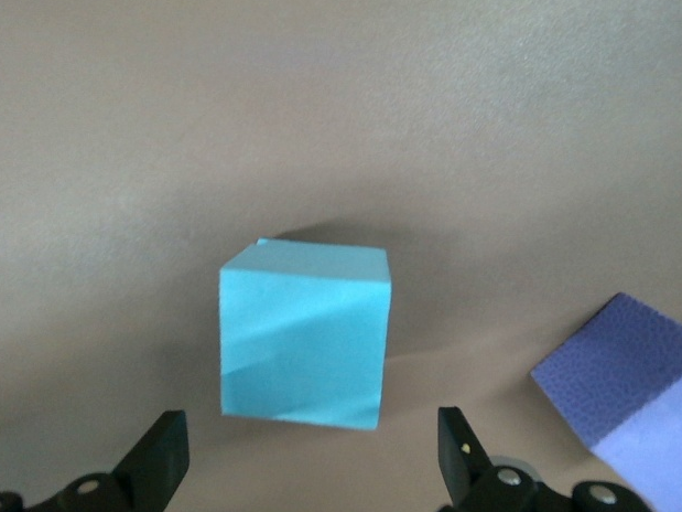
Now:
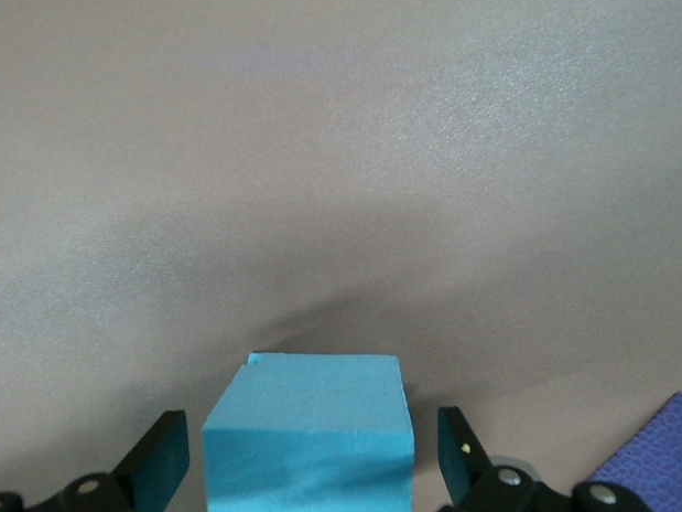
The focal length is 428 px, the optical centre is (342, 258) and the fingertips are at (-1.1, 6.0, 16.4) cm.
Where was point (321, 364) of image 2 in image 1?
[319, 248]
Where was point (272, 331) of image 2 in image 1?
[278, 224]
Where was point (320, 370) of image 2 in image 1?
[318, 251]
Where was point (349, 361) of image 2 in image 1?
[344, 249]
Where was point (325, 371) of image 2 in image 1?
[323, 252]
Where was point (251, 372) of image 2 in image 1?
[260, 248]
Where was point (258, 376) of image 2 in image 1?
[266, 251]
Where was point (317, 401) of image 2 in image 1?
[316, 265]
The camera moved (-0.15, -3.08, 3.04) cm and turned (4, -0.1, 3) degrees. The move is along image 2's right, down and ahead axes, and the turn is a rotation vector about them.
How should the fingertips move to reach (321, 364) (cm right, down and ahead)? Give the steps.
In image 1: (319, 248)
Lens distortion: small
Corrected for the turn = (319, 248) rotated by (-4, 0.1, -3) degrees = (320, 279)
Shift in y = 279 - 364 = -85 px
Pixels from centre = 279 - 258 = 21 px
Depth = (focal length * move down - pixels from centre * move ahead) / shift = (428 * (-3.08) - 21 * 3.04) / (-85) = (-1318.24 - 63.84) / (-85) = -1382.08 / (-85) = 16.3 cm
Right of the camera = (x - centre x) * depth / focal length = (321 - 342) * 16.3 / 428 = -0.8 cm
Down from the camera = (y - centre y) * depth / focal length = (364 - 258) * 16.3 / 428 = 4.0 cm
Offset = (right, down, depth) - fingertips = (-0.8, 4.0, 16.3) - (-1.1, 6.0, 16.4) = (0.3, -2.0, -0.1) cm
If I closed now, would that point be between the fingertips? no
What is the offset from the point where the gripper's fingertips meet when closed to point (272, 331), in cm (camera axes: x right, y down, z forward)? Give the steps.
In image 1: (278, 224)
Lens distortion: small
Corrected for the turn = (278, 224) rotated by (-4, 0.1, -3) degrees = (278, 257)
Shift in y = 257 - 331 = -74 px
Pixels from centre = 257 - 258 = -1 px
Depth = (focal length * move down - pixels from centre * move ahead) / shift = (428 * (-3.08) - (-1) * 3.04) / (-74) = (-1318.24 - (-3.04)) / (-74) = -1315.2 / (-74) = 17.8 cm
Right of the camera = (x - centre x) * depth / focal length = (272 - 342) * 17.8 / 428 = -2.9 cm
Down from the camera = (y - centre y) * depth / focal length = (331 - 258) * 17.8 / 428 = 3.0 cm
Offset = (right, down, depth) - fingertips = (-2.9, 3.0, 17.8) - (-1.1, 6.0, 16.4) = (-1.8, -3.0, 1.4) cm
If I closed now, would that point be between the fingertips? no
